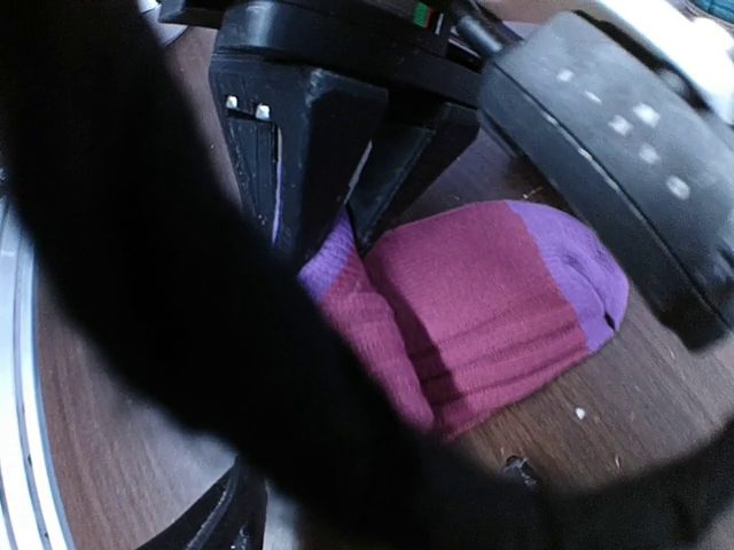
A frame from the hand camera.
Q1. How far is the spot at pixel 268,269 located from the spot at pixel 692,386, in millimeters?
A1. Approximately 155 mm.

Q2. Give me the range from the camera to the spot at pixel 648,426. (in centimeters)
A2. Maybe 10.3 cm.

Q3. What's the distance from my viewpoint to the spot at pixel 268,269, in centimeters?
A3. Approximately 11.5 cm.

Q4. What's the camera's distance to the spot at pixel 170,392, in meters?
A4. The spot at pixel 170,392 sits about 0.129 m away.

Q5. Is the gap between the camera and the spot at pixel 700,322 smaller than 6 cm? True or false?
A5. true

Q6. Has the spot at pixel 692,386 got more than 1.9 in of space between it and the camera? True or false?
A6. true

